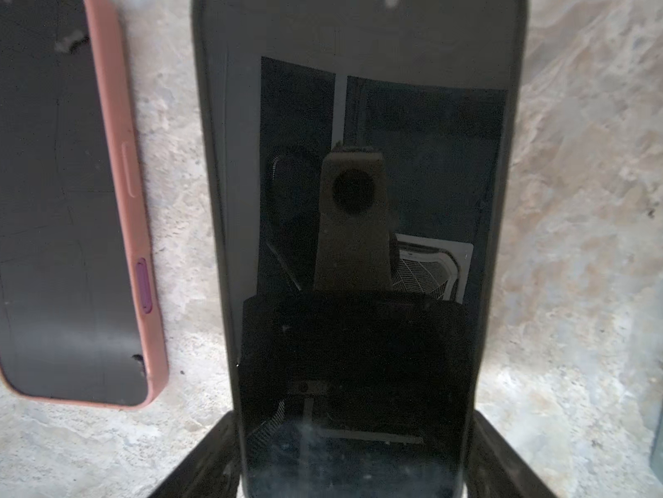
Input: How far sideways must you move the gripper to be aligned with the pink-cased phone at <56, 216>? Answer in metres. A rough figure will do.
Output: left: 0.10
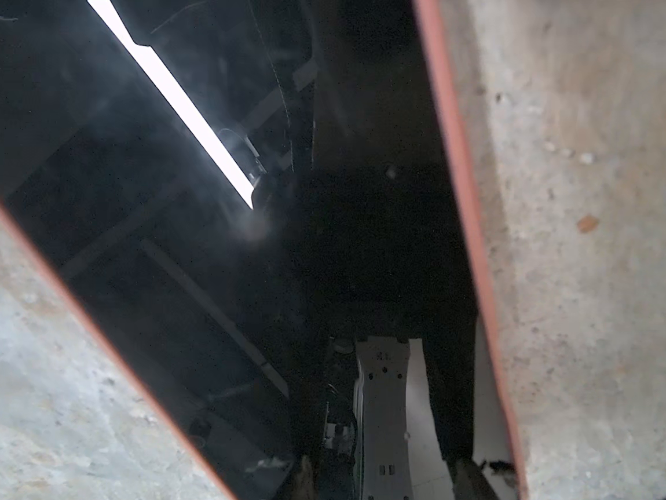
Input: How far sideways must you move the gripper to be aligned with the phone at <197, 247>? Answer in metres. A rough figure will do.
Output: left: 0.03
